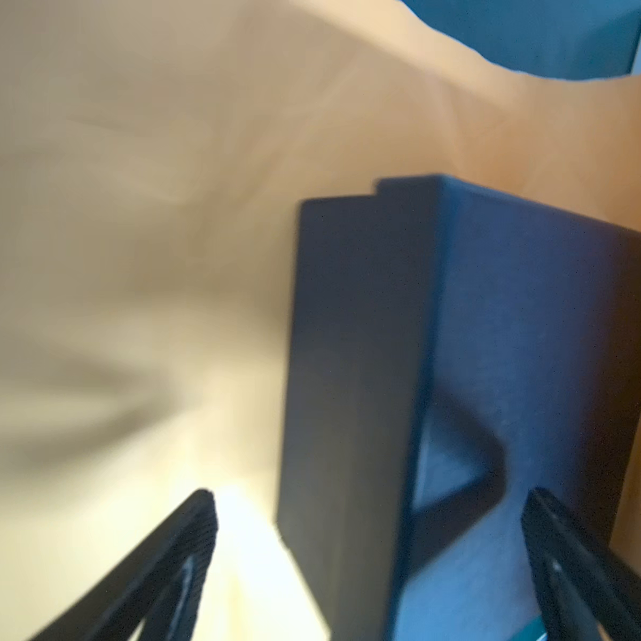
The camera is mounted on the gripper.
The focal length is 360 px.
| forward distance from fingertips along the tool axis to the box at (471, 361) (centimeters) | 0.7 |
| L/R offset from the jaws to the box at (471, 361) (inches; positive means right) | +0.9 |
